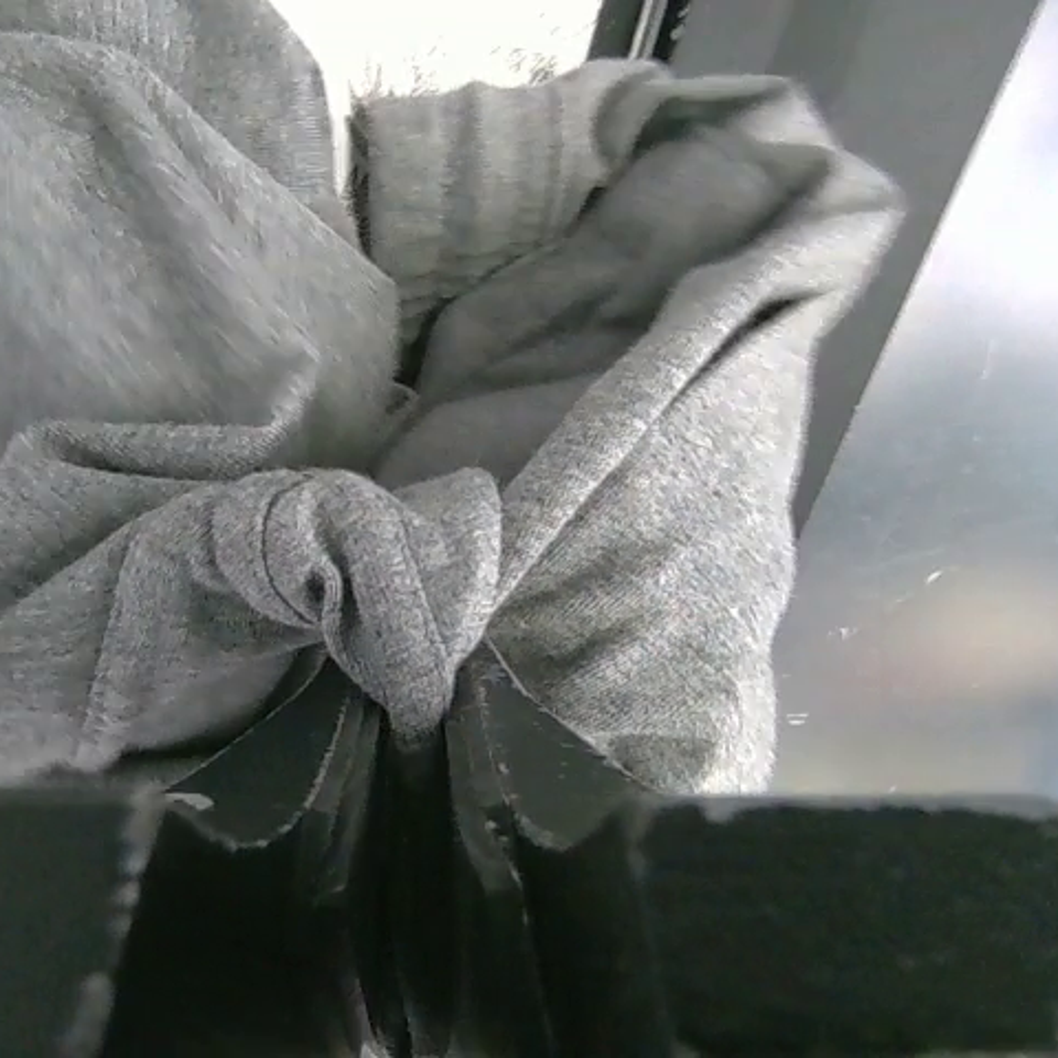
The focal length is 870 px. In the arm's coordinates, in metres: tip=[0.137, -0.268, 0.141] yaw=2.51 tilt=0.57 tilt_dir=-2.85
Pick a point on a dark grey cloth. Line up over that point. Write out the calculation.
Dark grey cloth: at (3, 230)
Going straight down, the gripper lands at: (270, 437)
Gap right in the picture ≈ -0.055 m
Gap up in the picture ≈ 0.066 m
Picture right, in the arm's axes = (cos(yaw), sin(yaw)) = (cos(2.51), sin(2.51)) = (-0.807, 0.590)
Picture up, in the arm's axes = (-sin(yaw), cos(yaw)) = (-0.590, -0.807)
Move = gap right × picture right + gap up × picture up = -0.055 × (-0.807, 0.590) + 0.066 × (-0.590, -0.807) = (0.005, -0.086) m
Target = tip + move = (0.137, -0.268) + (0.005, -0.086) = (0.142, -0.354) m
Distance to move = √(0.005² + (-0.086)²) = 0.086 m
Lined up to begin with (within 0.02 m)? 0.086 ≥ 0.02, so no
